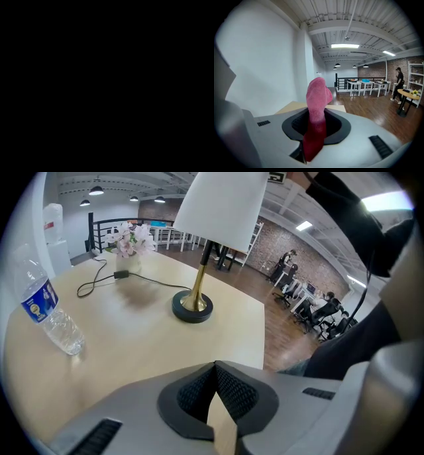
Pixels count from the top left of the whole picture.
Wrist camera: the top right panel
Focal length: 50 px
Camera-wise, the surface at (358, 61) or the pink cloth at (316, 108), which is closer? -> pink cloth at (316, 108)
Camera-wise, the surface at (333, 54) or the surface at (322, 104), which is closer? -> surface at (322, 104)
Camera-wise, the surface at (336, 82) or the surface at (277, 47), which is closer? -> surface at (277, 47)
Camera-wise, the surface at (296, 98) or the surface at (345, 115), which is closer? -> surface at (345, 115)
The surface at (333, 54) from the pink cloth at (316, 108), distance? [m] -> 4.597
